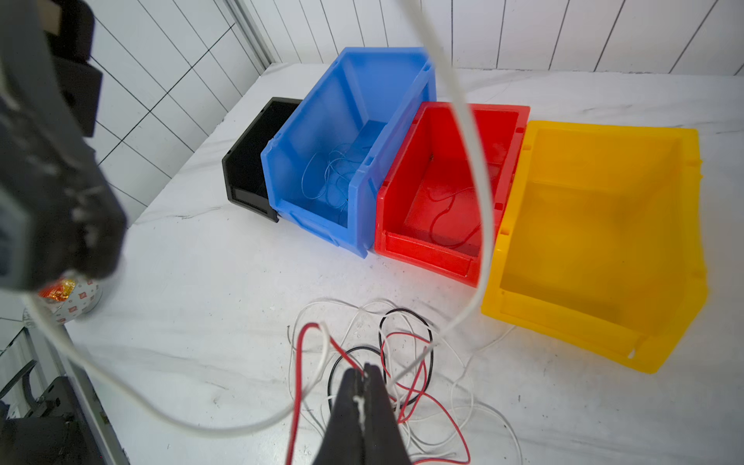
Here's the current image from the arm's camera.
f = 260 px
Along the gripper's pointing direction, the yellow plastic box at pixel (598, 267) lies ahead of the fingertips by 6 inches.
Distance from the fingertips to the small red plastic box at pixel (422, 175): 12 inches.
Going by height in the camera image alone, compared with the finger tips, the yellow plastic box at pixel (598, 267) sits higher.
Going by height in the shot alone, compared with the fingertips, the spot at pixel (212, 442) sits lower.
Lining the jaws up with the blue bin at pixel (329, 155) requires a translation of 2 inches to the left and 0 inches up.
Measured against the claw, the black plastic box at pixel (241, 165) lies left.
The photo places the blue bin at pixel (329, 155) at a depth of 16 inches.
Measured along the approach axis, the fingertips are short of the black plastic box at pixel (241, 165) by 15 inches.
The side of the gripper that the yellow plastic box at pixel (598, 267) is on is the right.
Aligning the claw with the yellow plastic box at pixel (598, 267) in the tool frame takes 9 inches to the right and 2 inches down.
